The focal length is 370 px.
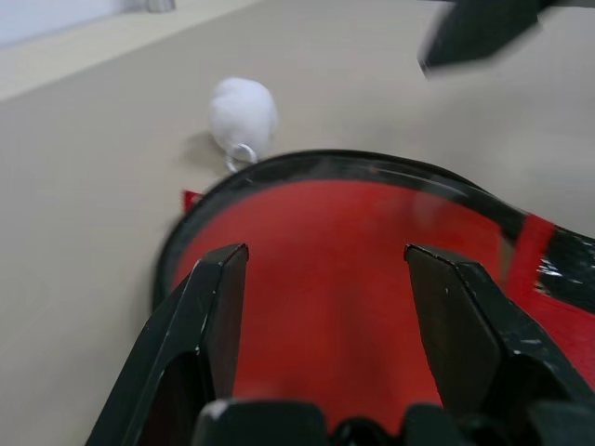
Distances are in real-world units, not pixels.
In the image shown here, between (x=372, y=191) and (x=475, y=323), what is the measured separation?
0.515 feet

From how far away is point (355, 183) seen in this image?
0.733ft

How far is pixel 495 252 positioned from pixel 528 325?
0.133 meters

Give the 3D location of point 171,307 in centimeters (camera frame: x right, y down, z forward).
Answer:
(-2.4, 1.5, 6.7)

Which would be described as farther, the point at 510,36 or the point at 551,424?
the point at 510,36

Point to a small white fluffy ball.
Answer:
(242, 117)

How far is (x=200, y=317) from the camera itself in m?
0.065

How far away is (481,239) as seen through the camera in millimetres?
190

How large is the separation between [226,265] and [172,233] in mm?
126

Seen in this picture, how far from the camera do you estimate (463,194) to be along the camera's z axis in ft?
0.682

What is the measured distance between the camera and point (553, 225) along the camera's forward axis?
0.608ft

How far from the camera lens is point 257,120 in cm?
25.6

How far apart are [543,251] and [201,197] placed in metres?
0.182

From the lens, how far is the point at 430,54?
13.2 centimetres

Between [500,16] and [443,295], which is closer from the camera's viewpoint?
[443,295]

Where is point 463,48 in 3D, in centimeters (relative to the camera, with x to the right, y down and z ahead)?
(6.0, -6.6, 13.5)

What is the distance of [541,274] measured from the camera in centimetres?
17.1

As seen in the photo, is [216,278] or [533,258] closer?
[216,278]
